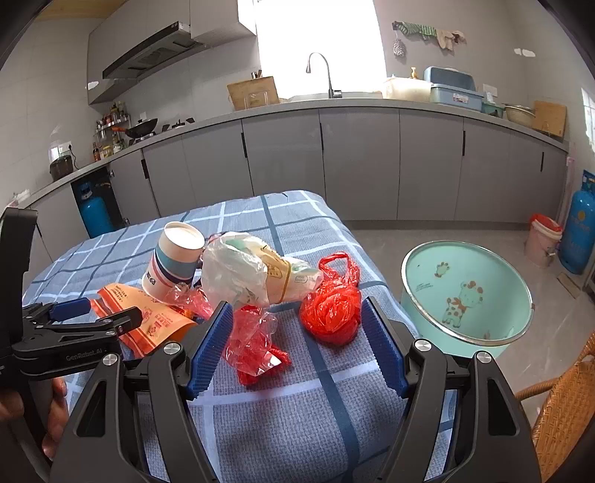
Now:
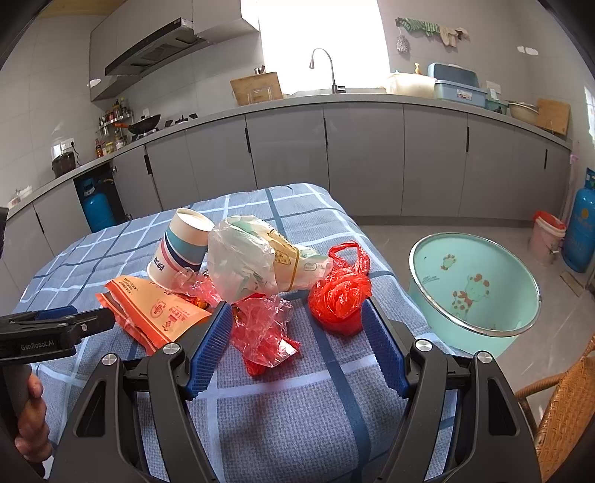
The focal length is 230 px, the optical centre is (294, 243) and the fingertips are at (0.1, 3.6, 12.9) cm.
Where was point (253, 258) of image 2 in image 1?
[246, 276]
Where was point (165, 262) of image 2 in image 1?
[156, 278]
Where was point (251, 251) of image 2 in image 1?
[245, 270]
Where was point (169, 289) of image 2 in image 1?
[164, 302]
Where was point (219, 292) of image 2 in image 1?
[211, 306]
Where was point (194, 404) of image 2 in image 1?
[191, 410]
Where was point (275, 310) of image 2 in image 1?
[259, 322]
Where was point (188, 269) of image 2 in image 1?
[183, 284]
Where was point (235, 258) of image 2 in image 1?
[229, 275]
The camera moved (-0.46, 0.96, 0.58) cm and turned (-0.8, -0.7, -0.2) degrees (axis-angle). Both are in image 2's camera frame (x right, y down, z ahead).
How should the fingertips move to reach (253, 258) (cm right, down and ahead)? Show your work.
Match in image 1: (246, 276)
Lens distortion: too large to triangulate
Depth by eye ≈ 14.6 cm
Right of the camera = (x − centre x) × depth ÷ focal length = (253 − 294) × 14.6 ÷ 230 = -2.6 cm
Down from the camera = (y − centre y) × depth ÷ focal length = (258 − 243) × 14.6 ÷ 230 = 1.0 cm
Offset = (right, down, depth) − fingertips = (-2.6, 1.0, 14.6) − (0.1, 3.6, 12.9) = (-2.7, -2.6, 1.7) cm
Between the fingers? no
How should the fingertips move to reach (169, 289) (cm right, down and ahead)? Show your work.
Match in image 1: (164, 302)
Lens distortion: too large to triangulate
Depth by eye ≈ 23.3 cm
Right of the camera ≈ -14.4 cm
Down from the camera ≈ 5.2 cm
Offset = (right, down, depth) − fingertips = (-14.4, 5.2, 23.3) − (0.1, 3.6, 12.9) = (-14.5, 1.6, 10.4) cm
Between the fingers? no
